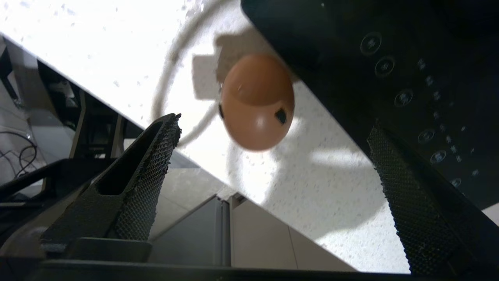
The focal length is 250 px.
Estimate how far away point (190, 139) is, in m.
0.185
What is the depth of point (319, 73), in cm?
15.4
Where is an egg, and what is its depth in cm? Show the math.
Location: (257, 102)
Edges: (250, 150), (264, 53)
Apparent size = sqrt((264 - 250)^2 + (150 - 53)^2) = 98 px
Actual size: about 5.4 cm
Distance = focal length * actual size / apparent size = 250 * 5.4 / 98 = 13.8 cm
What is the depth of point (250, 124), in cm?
13.3
